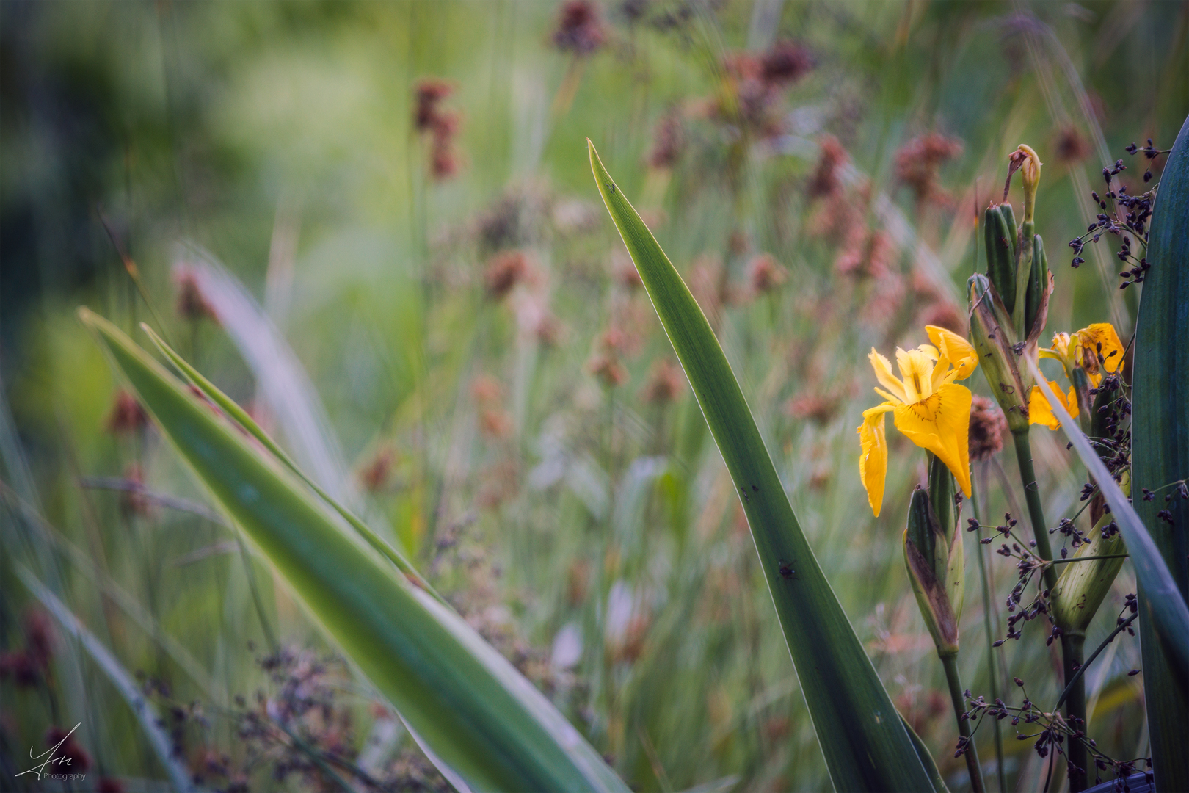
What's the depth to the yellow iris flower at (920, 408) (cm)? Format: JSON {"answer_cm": 28.2}
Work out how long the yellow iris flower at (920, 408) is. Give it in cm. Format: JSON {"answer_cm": 7.5}
